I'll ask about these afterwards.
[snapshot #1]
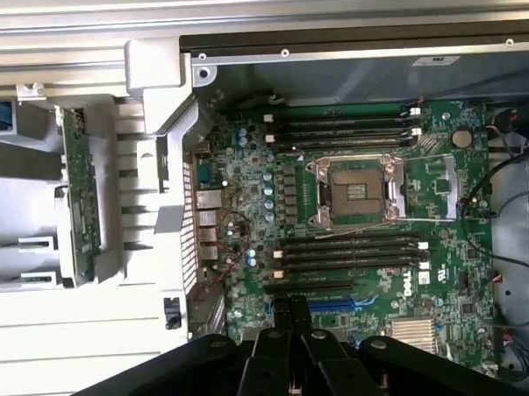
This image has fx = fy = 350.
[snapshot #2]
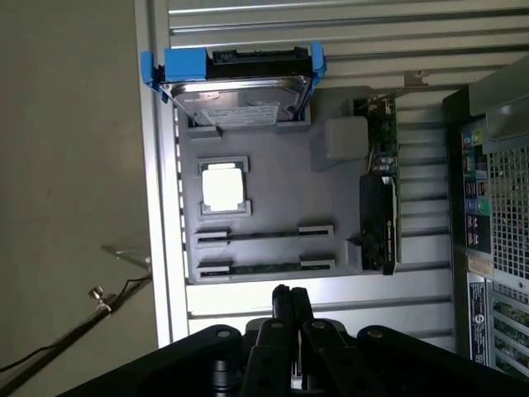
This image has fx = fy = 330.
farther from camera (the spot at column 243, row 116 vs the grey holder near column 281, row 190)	The grey holder near column 281, row 190.
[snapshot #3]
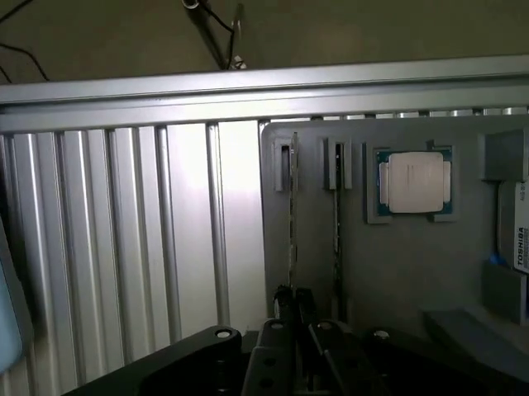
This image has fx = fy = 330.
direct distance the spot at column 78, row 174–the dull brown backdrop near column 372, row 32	110.0 cm.
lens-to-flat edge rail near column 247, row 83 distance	24.1 cm.
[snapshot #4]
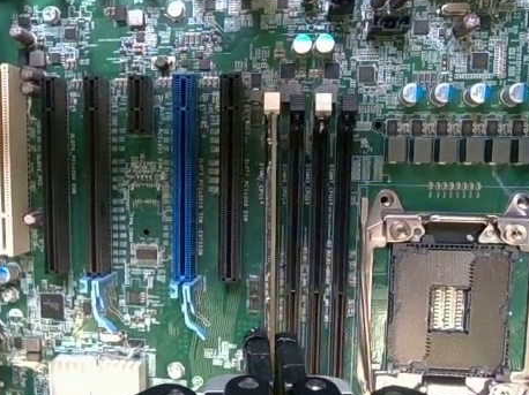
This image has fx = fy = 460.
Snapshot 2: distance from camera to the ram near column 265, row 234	35.4 cm.
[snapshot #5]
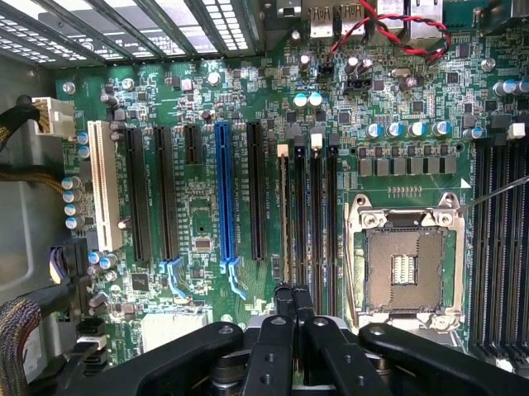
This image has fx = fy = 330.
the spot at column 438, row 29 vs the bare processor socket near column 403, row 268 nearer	The spot at column 438, row 29.
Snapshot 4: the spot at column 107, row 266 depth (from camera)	20.4 cm.
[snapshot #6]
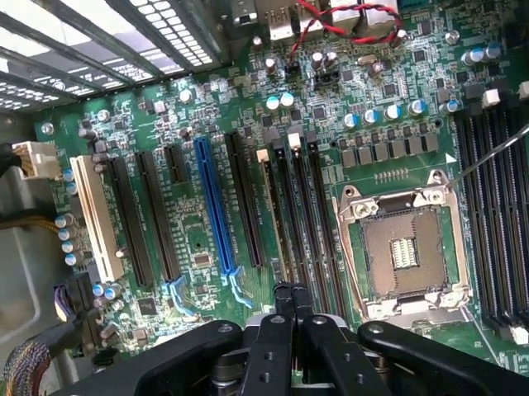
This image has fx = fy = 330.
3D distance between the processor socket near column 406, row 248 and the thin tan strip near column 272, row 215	9.1 cm.
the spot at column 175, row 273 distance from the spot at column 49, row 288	8.6 cm.
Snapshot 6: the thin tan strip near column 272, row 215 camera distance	21.5 cm.
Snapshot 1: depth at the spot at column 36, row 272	35.2 cm.
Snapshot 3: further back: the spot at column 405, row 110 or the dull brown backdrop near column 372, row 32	The dull brown backdrop near column 372, row 32.
